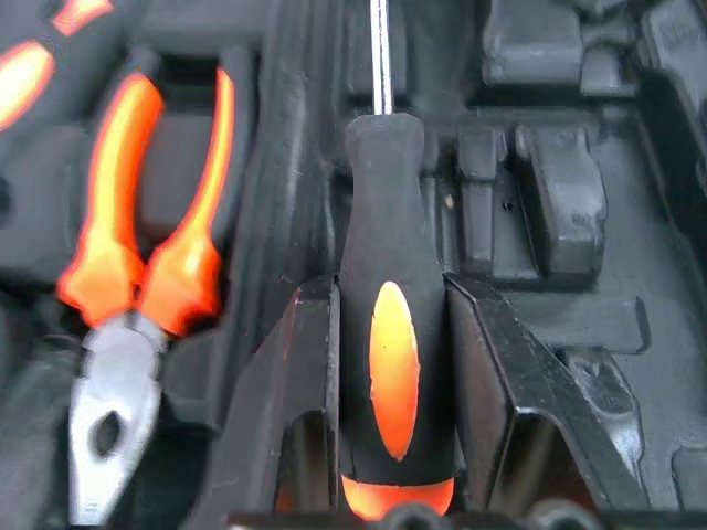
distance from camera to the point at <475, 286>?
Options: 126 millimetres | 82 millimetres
82 millimetres
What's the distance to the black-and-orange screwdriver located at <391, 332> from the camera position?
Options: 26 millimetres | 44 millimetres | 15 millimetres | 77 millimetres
77 millimetres
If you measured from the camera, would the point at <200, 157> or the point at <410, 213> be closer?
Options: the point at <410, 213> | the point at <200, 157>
the point at <410, 213>
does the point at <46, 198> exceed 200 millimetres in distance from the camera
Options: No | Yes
No
